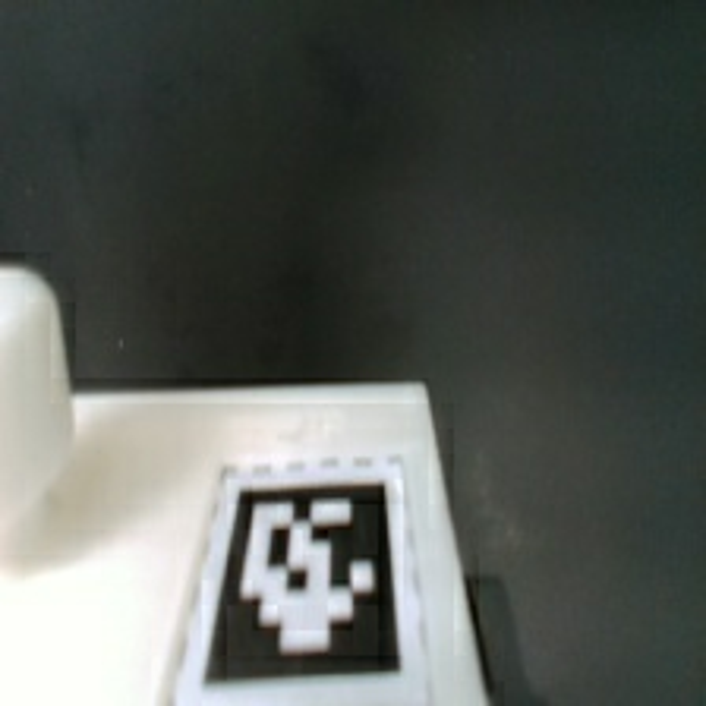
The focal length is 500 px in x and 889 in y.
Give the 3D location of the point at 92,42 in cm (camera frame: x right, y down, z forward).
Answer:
(-6.1, -3.9, 11.4)

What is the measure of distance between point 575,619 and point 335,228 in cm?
9.5

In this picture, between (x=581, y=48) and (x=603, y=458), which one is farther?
(x=603, y=458)

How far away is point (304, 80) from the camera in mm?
116

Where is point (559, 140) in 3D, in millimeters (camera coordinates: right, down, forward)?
(48, -28, 118)

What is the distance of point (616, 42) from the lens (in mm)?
114

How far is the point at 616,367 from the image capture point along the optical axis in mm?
130

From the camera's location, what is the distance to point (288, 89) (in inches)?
4.59

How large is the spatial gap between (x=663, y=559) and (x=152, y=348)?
144mm

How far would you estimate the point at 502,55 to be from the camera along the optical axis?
115 millimetres

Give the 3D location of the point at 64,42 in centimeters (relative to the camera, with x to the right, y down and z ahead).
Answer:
(-6.7, -3.9, 11.5)

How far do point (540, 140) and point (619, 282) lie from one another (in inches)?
1.16

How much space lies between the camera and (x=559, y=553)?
0.464ft

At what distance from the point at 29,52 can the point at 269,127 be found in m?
0.056

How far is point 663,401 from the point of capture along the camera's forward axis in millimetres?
131

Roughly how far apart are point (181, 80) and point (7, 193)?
0.155ft

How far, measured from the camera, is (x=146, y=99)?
0.117 meters

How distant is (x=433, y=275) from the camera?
0.125 metres

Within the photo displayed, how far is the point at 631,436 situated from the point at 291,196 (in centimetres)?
9.7
